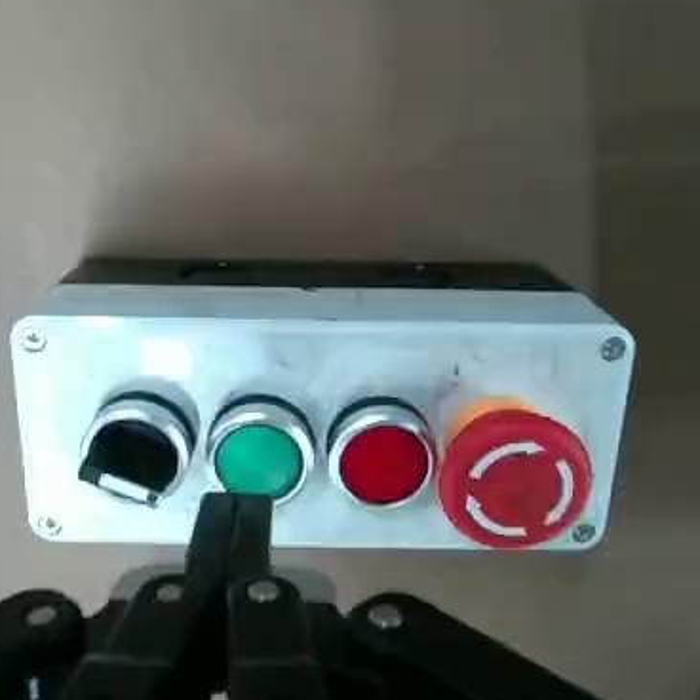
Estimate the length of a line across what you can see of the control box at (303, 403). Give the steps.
True span ≈ 16.8 cm
Endpoints: (17, 400), (625, 408)
Span in pixels = sqrt((625 - 17)^2 + (408 - 400)^2) = 608 px
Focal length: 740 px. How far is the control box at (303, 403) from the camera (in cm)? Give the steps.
Depth = focal length * true span / span in pixels = 740 * 16.8 / 608 = 20.4 cm
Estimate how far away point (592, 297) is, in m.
0.263
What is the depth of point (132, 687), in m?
0.081
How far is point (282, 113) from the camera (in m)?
0.245
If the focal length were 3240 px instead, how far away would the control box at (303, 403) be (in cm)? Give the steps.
Depth = focal length * true span / span in pixels = 3240 * 16.8 / 608 = 89.5 cm
